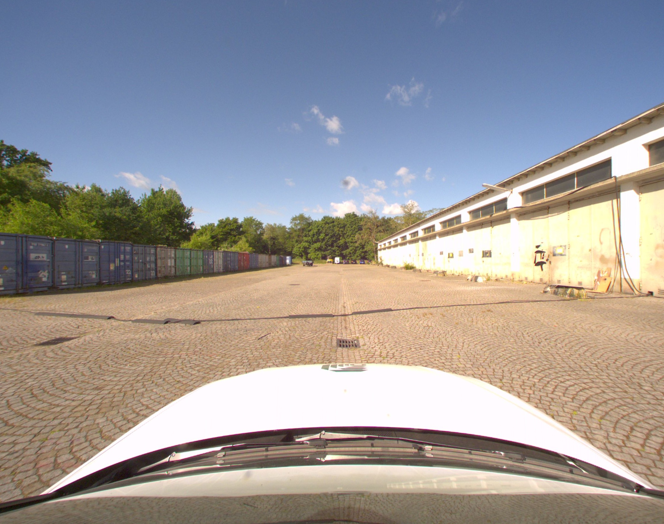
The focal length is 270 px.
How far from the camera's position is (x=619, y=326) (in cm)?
521

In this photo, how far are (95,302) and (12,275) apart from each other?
5.02 metres

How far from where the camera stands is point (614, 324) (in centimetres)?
537

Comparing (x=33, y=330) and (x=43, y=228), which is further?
(x=43, y=228)

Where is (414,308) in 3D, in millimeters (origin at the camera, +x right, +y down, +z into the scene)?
(2452, 1363, 8088)

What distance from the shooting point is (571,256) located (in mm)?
11247

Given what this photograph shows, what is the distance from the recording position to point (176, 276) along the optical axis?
77.9ft

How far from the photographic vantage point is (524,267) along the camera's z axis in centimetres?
1428

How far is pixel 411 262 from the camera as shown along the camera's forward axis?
32352 mm

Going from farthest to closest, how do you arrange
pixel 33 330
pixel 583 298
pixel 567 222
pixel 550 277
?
pixel 550 277
pixel 567 222
pixel 583 298
pixel 33 330

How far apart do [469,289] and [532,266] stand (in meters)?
4.81

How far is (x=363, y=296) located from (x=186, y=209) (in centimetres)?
5665

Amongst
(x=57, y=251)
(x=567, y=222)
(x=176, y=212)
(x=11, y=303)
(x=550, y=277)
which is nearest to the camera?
(x=11, y=303)

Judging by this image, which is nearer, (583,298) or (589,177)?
(583,298)

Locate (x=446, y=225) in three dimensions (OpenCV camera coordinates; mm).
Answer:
(10597, -3294, 25090)

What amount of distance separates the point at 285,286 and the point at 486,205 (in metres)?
14.1

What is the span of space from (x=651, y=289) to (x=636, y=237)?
5.59 ft

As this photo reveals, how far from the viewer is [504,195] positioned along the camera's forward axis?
51.5ft

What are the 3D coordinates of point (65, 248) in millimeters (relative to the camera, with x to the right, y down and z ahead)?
(-13235, -646, 14063)

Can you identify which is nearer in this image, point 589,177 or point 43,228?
point 589,177

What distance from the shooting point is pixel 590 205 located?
34.0 feet

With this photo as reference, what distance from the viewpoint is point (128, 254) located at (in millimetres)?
18285

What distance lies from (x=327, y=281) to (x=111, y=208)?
39191mm
